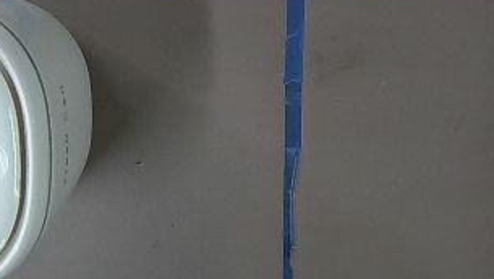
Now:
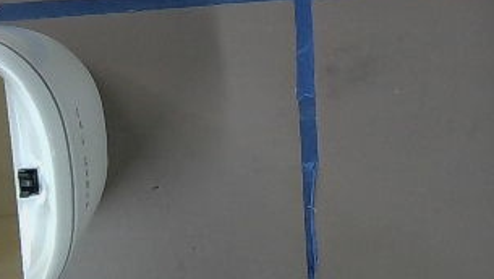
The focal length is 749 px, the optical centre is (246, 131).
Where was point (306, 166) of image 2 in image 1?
[289, 151]
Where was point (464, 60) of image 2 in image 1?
[453, 56]
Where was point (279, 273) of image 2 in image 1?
[255, 255]
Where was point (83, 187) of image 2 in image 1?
[62, 159]
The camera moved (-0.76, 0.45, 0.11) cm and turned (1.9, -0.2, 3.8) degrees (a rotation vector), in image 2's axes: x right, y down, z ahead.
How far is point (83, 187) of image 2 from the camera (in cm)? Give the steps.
Match in image 1: (62, 159)
Lens distortion: small
Corrected for the turn = (62, 159) rotated by (-1.9, 0.2, -3.8) degrees = (67, 196)
Shift in x = 67 - 83 = -16 px
Pixels from centre = 67 - 246 = -179 px
Depth = (focal length * move right - pixels from centre * move ahead) / shift = (749 * (-0.76) - (-179) * 0.11) / (-16) = (-569.24 - (-19.69)) / (-16) = -549.55 / (-16) = 34.3 cm
